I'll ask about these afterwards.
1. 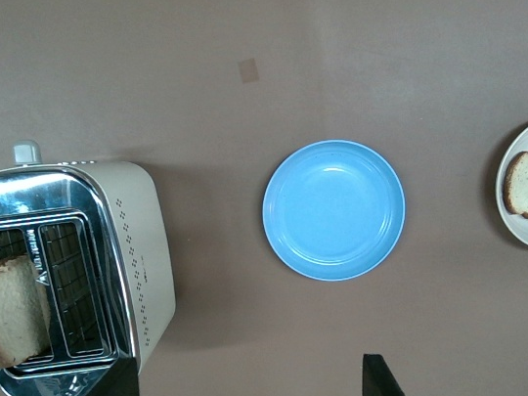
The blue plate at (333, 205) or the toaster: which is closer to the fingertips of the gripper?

toaster

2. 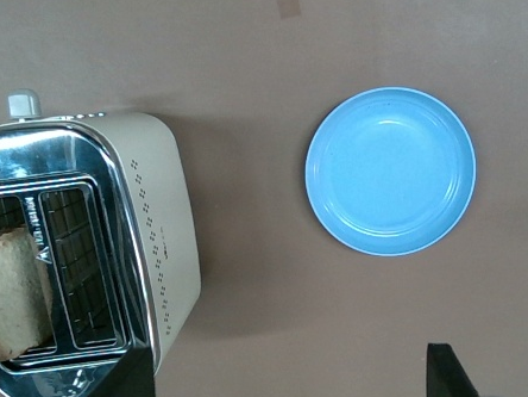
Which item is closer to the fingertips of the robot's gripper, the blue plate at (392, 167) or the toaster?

toaster

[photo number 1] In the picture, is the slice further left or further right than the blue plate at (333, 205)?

left

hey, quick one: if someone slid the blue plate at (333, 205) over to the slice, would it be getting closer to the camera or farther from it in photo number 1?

closer

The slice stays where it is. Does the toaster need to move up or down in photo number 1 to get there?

down

